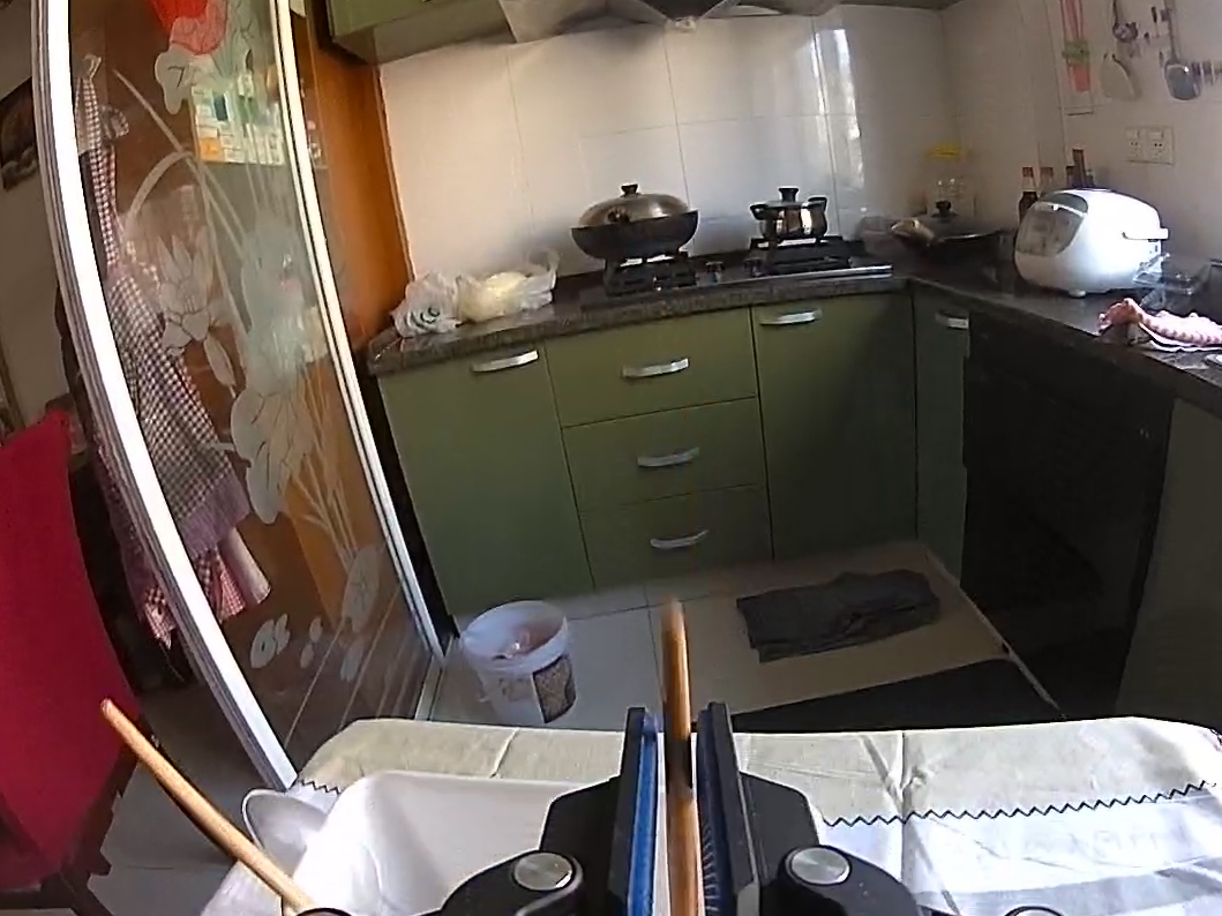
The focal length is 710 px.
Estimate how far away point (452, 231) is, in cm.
185.9
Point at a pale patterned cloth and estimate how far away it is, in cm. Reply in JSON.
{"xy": [1123, 823], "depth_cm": 30.5}
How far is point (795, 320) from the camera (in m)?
1.546
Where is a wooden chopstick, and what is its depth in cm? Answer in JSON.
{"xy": [270, 870], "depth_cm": 15.6}
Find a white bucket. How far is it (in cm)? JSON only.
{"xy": [514, 646], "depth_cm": 160.7}
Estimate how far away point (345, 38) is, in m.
1.274
